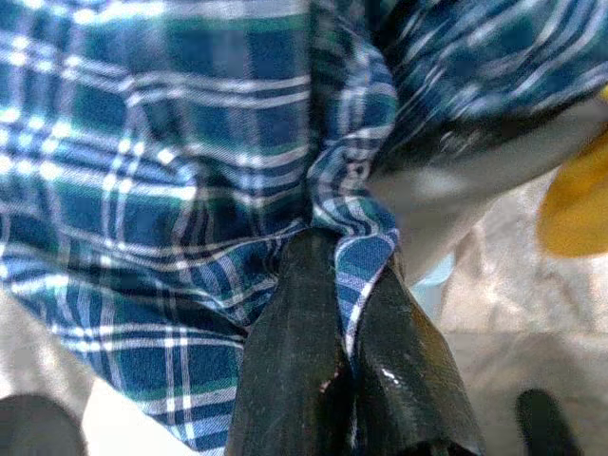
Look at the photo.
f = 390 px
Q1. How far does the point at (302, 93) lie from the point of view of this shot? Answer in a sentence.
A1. The depth of the point at (302, 93) is 2.8 in.

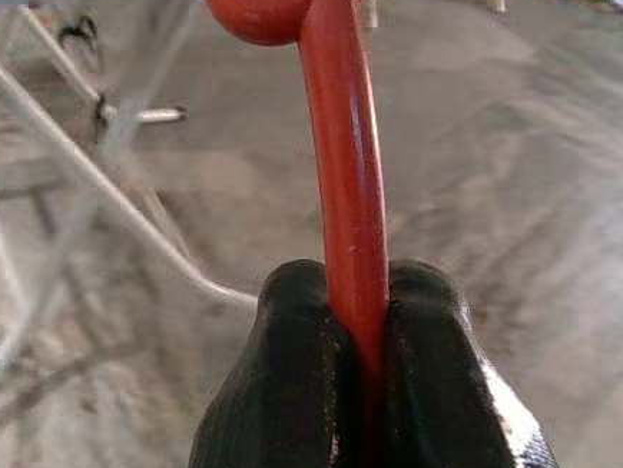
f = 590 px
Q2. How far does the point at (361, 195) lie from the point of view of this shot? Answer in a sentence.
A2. The depth of the point at (361, 195) is 2.9 in.

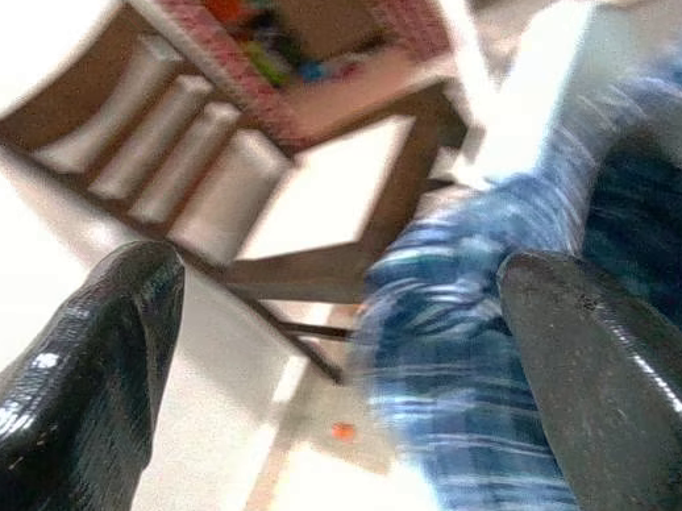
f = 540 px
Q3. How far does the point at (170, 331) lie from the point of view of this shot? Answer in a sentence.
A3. The depth of the point at (170, 331) is 3.6 in.

